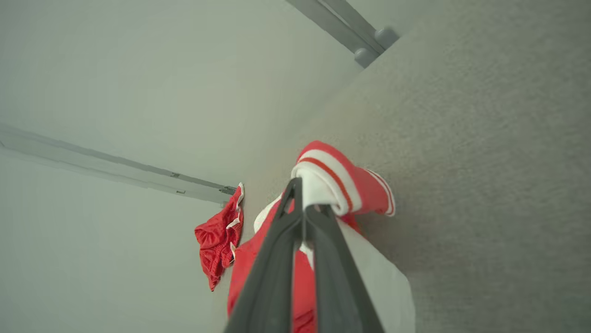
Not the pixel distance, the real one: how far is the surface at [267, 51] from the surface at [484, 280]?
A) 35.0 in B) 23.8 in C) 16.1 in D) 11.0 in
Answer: B
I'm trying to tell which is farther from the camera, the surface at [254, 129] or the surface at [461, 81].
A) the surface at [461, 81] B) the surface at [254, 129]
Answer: B
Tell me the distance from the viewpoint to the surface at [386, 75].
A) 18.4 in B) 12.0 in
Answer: B
